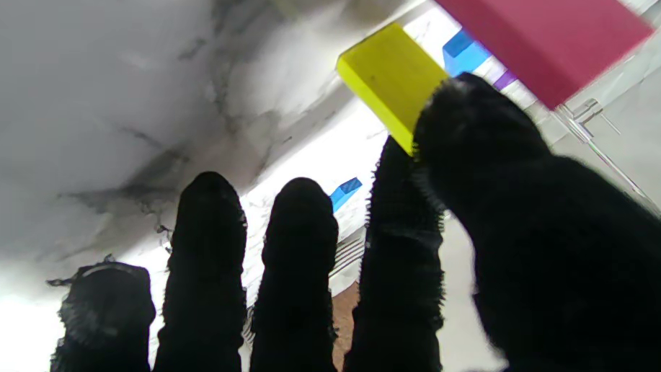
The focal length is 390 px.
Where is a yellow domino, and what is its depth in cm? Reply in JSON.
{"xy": [390, 73], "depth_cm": 9.9}
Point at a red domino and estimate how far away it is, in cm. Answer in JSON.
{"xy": [530, 6], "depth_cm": 5.9}
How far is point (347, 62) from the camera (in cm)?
9.9
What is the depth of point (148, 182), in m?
0.10
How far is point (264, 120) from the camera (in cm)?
10.7
